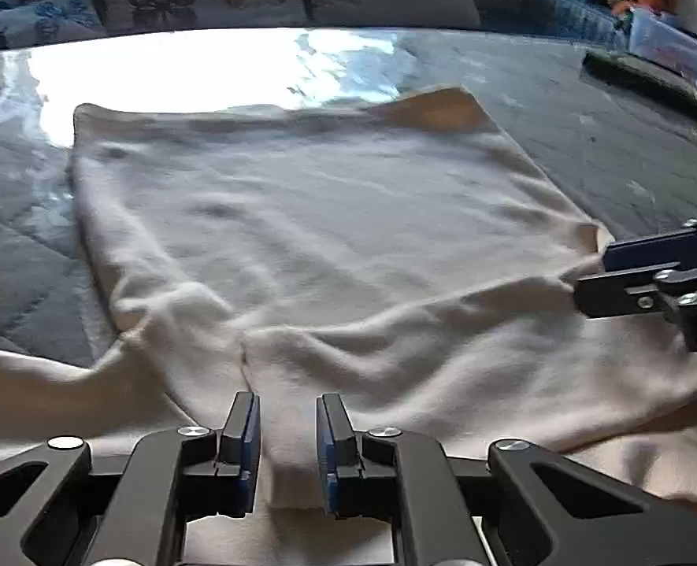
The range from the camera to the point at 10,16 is 1.206 m.
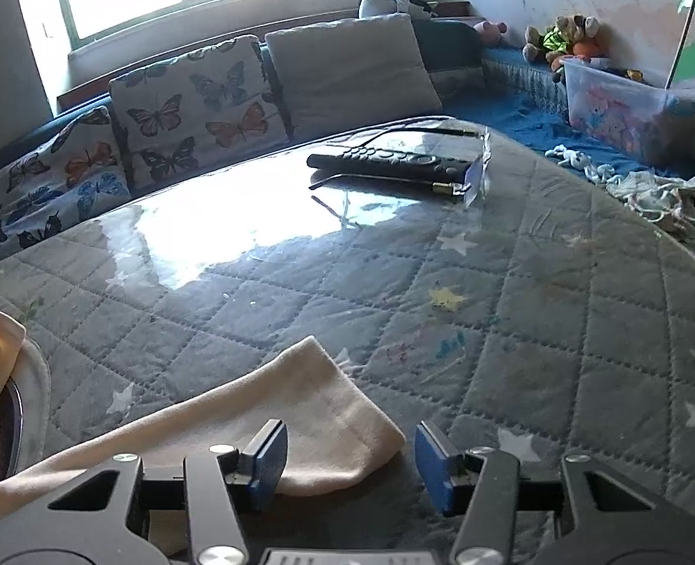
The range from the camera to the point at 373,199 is 0.365 m.
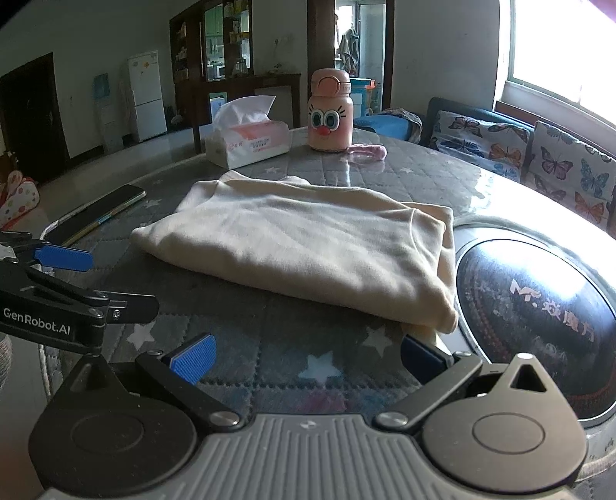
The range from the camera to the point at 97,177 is 2.672 m.
